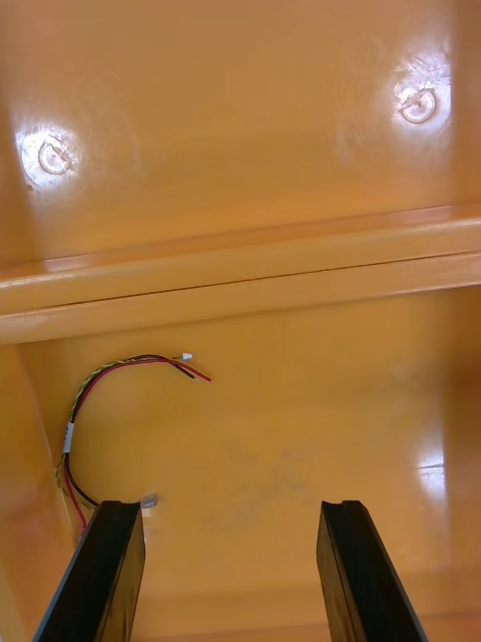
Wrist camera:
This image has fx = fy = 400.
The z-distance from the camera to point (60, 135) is 22.4 cm.
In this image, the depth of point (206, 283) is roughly 17.9 cm.
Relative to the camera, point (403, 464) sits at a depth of 27.2 cm.
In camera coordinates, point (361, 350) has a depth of 25.3 cm.
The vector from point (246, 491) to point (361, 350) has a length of 12.7 cm.
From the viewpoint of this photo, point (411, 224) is 18.0 cm away.
